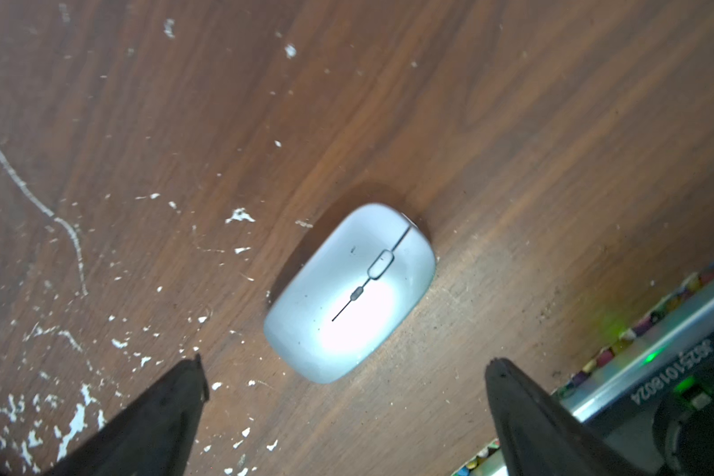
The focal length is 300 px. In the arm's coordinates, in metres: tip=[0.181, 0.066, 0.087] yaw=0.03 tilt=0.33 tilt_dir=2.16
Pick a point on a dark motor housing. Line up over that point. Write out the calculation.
Dark motor housing: pixel (693, 389)
Spot straight below the gripper: (360, 295)
Error right in the picture ≈ 0.147 m
Error up in the picture ≈ -0.028 m
Picture right, in the arm's axes = (cos(yaw), sin(yaw)) = (cos(0.03), sin(0.03)) = (1.000, 0.030)
Picture up, in the arm's axes = (-sin(yaw), cos(yaw)) = (-0.030, 1.000)
Move = error right · picture right + error up · picture up = 0.147 · (1.000, 0.030) + (-0.028) · (-0.030, 1.000) = (0.148, -0.024) m
Target = tip + move = (0.181, 0.066) + (0.148, -0.024) = (0.329, 0.042) m
Distance to move = √(0.148² + (-0.024)²) = 0.150 m
Already lined up (within 0.02 m)? 0.150 ≥ 0.02, so no
